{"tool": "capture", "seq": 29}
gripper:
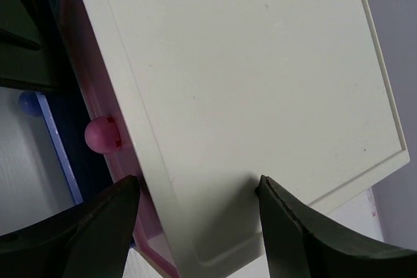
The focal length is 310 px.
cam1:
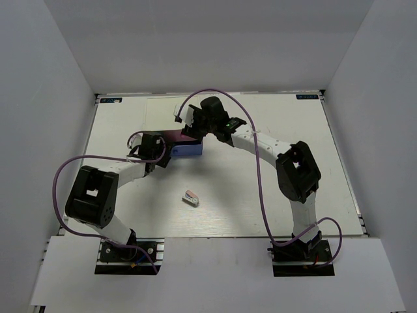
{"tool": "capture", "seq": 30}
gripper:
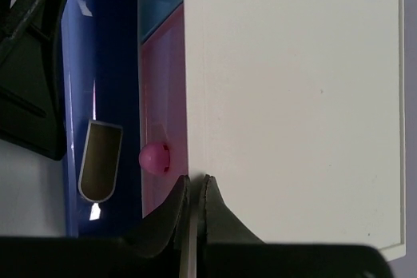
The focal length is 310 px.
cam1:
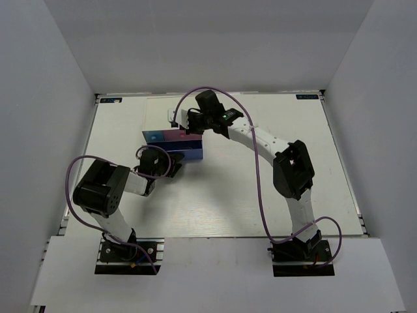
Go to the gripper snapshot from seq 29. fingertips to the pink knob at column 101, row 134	5 cm.
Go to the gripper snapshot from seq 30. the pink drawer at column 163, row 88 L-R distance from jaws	2 cm left.
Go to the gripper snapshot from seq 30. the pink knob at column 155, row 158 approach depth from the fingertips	2 cm.
